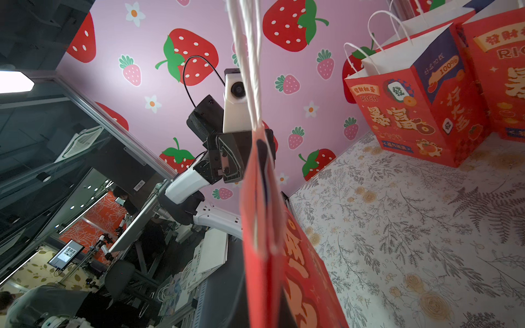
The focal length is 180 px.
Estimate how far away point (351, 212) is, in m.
0.551
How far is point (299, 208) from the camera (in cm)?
72.5
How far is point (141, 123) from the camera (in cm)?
73.4
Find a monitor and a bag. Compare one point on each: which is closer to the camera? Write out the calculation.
Monitor: at (68, 253), depth ≈ 257.1 cm
Bag: at (414, 91), depth ≈ 37.1 cm
Compare the depths: 37.1 < 257.1
Closer: bag
